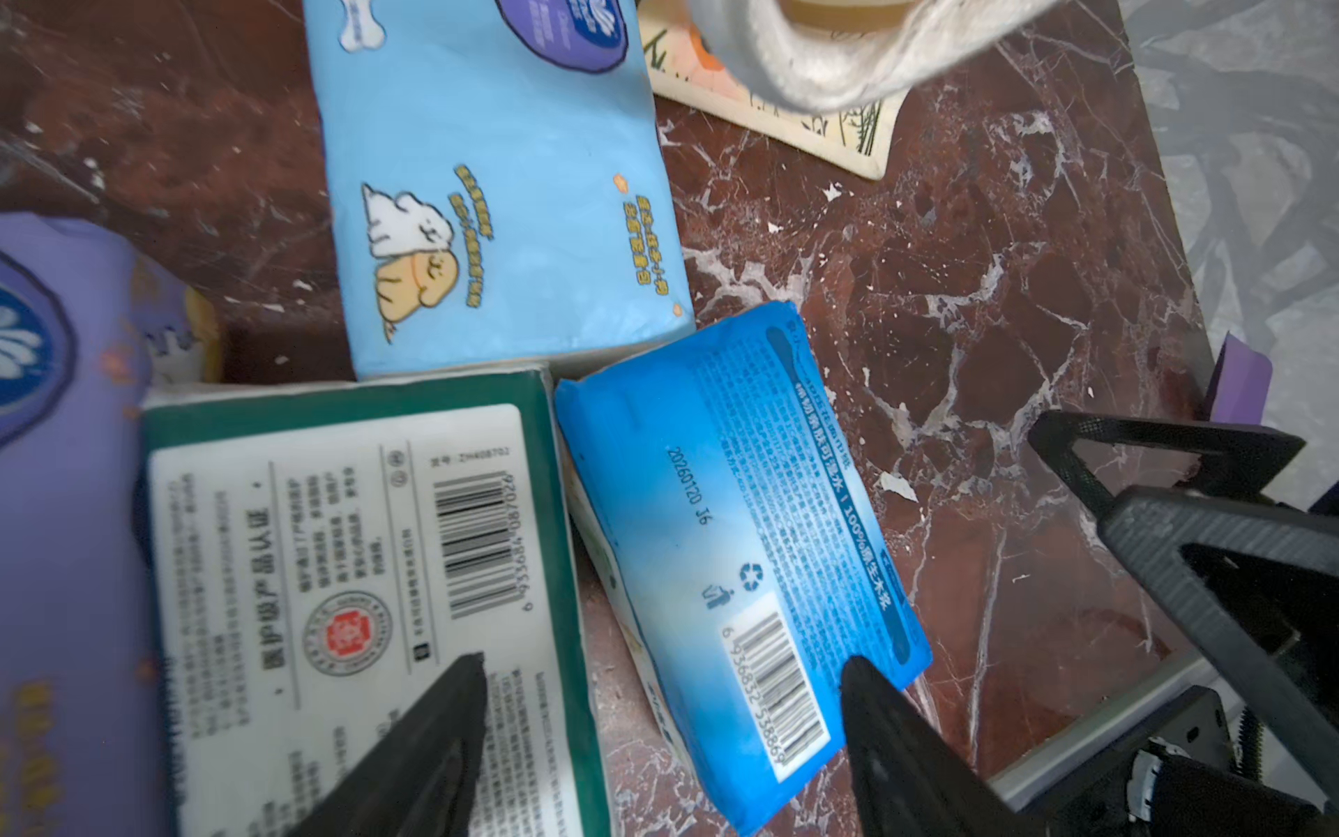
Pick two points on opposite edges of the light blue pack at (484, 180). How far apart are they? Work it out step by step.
True size: about 9.9 cm
Edge pixels: (330, 201), (662, 157)
Apparent size = sqrt((662 - 330)^2 + (201 - 157)^2) = 335 px
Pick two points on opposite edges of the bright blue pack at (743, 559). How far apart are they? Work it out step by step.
True size: about 12.5 cm
Edge pixels: (660, 348), (824, 766)
Apparent size = sqrt((824 - 660)^2 + (766 - 348)^2) = 449 px
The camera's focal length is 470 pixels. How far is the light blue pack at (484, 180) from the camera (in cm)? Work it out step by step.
Depth = focal length * true size / apparent size = 470 * 9.9 / 335 = 13.9 cm
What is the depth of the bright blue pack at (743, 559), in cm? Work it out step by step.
Depth = focal length * true size / apparent size = 470 * 12.5 / 449 = 13.1 cm
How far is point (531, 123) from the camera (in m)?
0.139
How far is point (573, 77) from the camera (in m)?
0.147
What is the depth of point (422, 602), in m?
0.113
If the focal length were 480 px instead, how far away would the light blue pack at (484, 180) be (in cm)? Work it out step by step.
Depth = focal length * true size / apparent size = 480 * 9.9 / 335 = 14.2 cm
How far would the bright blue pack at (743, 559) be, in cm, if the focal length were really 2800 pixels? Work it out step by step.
Depth = focal length * true size / apparent size = 2800 * 12.5 / 449 = 78.0 cm
